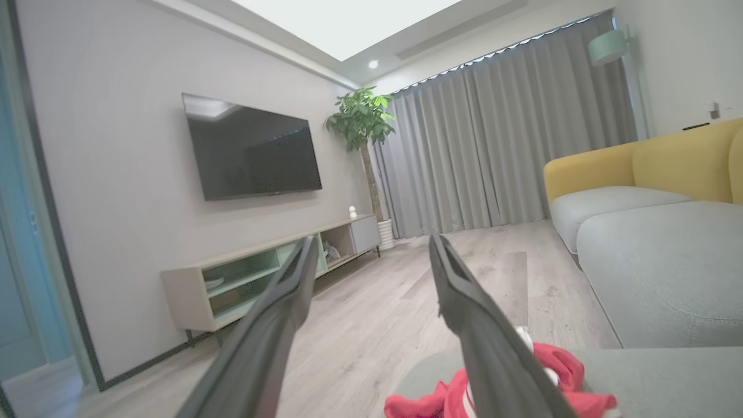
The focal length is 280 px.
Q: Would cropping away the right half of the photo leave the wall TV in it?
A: yes
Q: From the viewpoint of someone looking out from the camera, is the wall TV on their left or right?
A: left
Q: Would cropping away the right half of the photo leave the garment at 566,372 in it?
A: no
